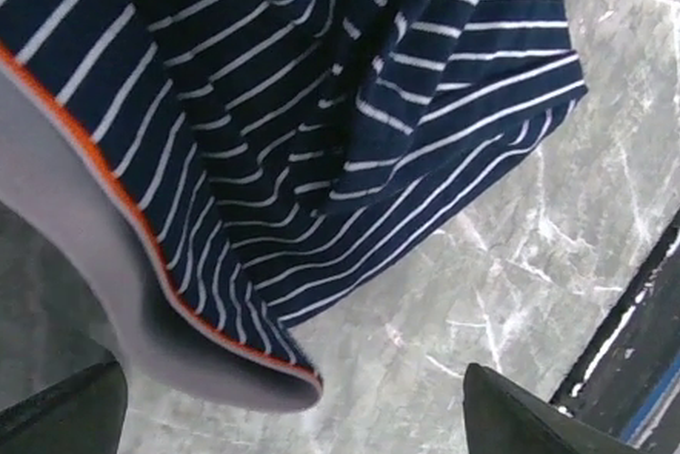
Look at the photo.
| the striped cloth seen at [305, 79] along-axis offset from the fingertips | 24 millimeters |
